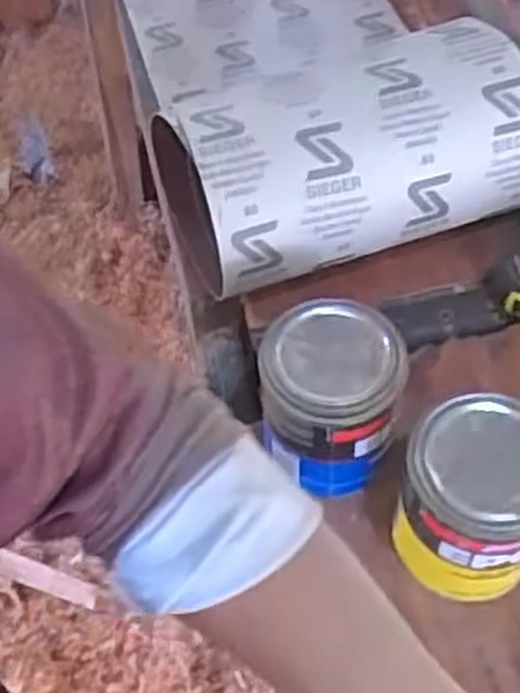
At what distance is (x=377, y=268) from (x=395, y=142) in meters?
0.14

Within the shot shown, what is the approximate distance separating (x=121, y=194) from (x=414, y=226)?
100.7 cm

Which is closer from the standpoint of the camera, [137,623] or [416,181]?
[416,181]

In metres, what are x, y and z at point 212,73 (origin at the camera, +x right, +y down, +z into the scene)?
(-0.051, -0.299, 0.981)

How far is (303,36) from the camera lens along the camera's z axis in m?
1.02

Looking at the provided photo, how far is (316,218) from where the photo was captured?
0.74 meters

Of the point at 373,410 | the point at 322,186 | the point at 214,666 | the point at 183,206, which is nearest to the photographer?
the point at 373,410

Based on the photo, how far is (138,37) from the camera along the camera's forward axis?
1020mm

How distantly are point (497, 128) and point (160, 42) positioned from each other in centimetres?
43.0

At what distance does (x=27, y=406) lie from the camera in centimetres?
33.0

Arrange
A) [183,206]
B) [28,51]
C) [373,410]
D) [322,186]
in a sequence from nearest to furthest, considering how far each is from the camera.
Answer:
1. [373,410]
2. [322,186]
3. [183,206]
4. [28,51]

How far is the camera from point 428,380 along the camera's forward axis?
76.5 cm

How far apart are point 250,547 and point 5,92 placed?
1629 millimetres

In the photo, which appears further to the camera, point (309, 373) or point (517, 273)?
point (517, 273)

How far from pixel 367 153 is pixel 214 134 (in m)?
0.13

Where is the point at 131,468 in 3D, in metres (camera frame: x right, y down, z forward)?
(-0.052, 0.049, 0.373)

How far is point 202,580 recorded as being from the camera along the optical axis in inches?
15.18

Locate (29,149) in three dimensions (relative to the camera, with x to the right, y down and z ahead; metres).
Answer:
(-0.459, -0.396, 1.807)

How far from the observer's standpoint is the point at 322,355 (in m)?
0.65

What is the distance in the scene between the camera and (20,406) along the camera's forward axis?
0.33m

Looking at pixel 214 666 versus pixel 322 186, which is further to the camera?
pixel 214 666

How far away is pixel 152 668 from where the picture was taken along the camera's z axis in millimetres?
1250

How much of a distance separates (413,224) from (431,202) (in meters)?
0.03
